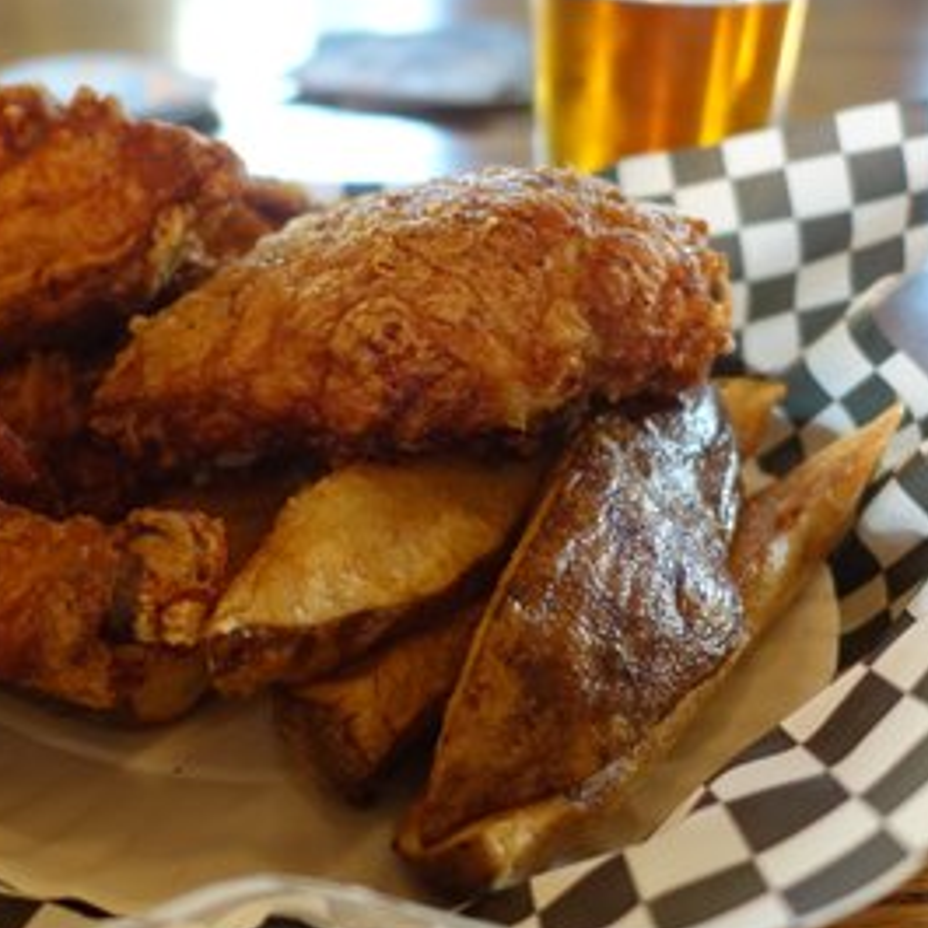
Query: Measure the fried potato wedge near (642, 744) for me, longest side. I need it in centimeters.
Result: The longest visible dimension of the fried potato wedge near (642, 744) is 10.7 centimeters.
